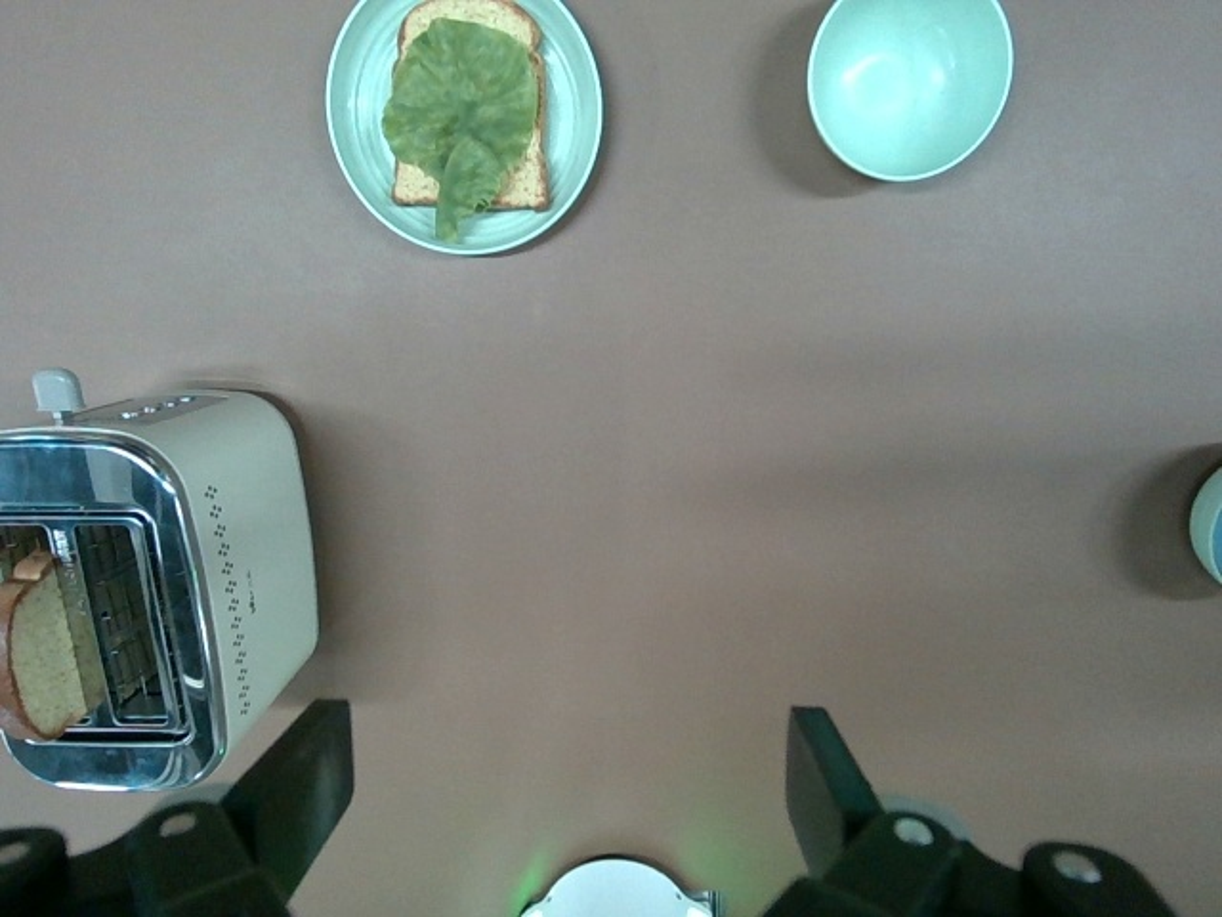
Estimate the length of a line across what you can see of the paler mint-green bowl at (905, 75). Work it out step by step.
Actual size ≈ 13.2 cm
Opposite edges: (808, 90), (1009, 90)
Apparent size = 1009 - 808 = 201 px
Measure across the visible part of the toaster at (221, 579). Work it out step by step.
Actual size ≈ 18.0 cm
Opposite edges: (60, 579), (314, 579)
Apparent size = 314 - 60 = 254 px
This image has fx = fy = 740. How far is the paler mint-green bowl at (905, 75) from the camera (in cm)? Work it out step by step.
Distance = focal length × actual size / apparent size = 740 × 13.2 / 201 = 48.6 cm
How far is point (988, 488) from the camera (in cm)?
61.5
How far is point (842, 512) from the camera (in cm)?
62.3
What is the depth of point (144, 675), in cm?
49.5
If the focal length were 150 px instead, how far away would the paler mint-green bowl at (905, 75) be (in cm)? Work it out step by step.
Distance = focal length × actual size / apparent size = 150 × 13.2 / 201 = 9.9 cm
